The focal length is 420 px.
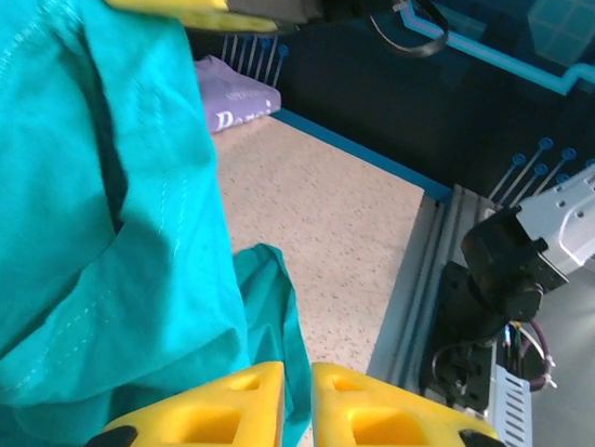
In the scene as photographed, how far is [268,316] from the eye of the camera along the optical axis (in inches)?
15.81

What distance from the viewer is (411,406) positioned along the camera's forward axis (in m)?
0.07

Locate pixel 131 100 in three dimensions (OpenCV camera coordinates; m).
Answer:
(-0.051, -0.038, 0.129)

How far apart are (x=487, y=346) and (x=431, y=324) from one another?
0.205 feet

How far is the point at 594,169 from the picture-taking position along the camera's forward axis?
35.9 cm

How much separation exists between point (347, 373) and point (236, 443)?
0.097 feet

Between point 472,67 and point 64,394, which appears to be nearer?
point 64,394

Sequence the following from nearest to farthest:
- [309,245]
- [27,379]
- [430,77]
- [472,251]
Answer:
1. [27,379]
2. [472,251]
3. [309,245]
4. [430,77]

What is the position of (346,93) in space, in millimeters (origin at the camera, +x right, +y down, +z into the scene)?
(83, -220, 719)

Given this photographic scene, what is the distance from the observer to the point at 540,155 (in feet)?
2.12

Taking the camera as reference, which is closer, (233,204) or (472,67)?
(233,204)

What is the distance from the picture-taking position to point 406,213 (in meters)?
0.62

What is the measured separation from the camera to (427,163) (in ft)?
2.39

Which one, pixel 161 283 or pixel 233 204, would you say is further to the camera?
pixel 233 204

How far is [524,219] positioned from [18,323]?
389 millimetres

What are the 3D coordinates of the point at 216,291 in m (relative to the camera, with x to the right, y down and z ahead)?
(-0.026, 0.022, 0.134)

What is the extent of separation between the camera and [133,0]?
129 mm

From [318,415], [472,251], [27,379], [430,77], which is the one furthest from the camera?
[430,77]

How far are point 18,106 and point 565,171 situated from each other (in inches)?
28.41

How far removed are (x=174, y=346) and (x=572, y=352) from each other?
0.55m

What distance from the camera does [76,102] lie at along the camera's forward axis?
0.13 meters

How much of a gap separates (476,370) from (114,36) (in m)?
0.44

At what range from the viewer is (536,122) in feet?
2.06
